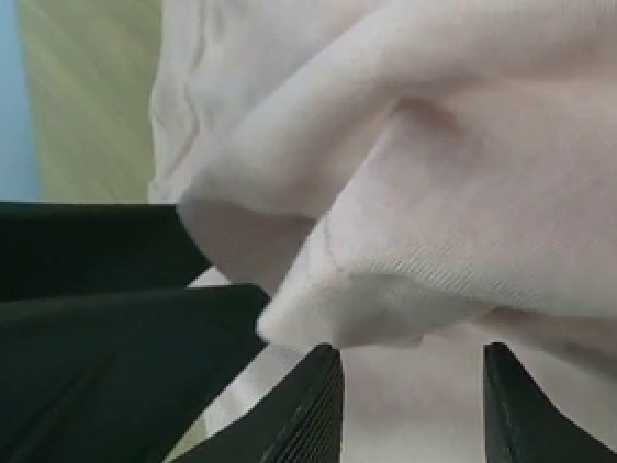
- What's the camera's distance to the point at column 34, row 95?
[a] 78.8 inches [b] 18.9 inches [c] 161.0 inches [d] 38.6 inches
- b
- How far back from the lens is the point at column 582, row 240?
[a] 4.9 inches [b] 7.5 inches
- a
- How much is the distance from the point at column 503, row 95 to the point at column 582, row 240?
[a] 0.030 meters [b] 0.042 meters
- a
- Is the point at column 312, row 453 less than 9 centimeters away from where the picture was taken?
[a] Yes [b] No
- b
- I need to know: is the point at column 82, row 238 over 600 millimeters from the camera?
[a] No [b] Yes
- a
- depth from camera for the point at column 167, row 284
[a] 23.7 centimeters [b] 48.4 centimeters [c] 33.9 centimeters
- a
